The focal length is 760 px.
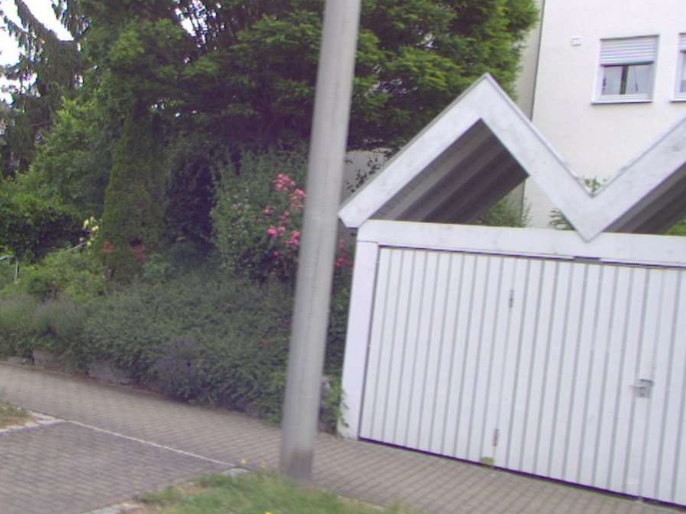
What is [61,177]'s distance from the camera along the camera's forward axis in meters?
16.7

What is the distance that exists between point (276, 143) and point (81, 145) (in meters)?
6.51

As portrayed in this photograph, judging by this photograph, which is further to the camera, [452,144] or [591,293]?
[452,144]

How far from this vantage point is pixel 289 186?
10.4m

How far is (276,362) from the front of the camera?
909cm

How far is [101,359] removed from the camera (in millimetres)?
9920

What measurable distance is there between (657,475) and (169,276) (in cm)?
674

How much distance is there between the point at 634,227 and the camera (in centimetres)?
871

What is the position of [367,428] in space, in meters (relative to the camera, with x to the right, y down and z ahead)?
(0.26, 1.80, 8.26)

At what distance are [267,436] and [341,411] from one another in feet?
2.92

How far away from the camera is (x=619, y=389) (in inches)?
289

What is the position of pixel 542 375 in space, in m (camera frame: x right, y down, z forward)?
(1.91, 1.12, 7.63)

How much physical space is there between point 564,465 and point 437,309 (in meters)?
1.89

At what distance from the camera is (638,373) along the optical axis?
7303mm

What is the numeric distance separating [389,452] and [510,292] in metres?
1.99

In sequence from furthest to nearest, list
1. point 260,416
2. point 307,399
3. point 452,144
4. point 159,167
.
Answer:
point 159,167
point 260,416
point 452,144
point 307,399

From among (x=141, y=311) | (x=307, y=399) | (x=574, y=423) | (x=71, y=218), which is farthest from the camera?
(x=71, y=218)

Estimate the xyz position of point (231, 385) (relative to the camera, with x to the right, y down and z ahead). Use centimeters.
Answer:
(-133, 147, 888)

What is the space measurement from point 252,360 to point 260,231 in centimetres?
205

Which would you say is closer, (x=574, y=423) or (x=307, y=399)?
(x=307, y=399)

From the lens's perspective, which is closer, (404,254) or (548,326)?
(548,326)

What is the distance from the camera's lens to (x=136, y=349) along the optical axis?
9441mm

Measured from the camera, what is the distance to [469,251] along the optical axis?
804 cm
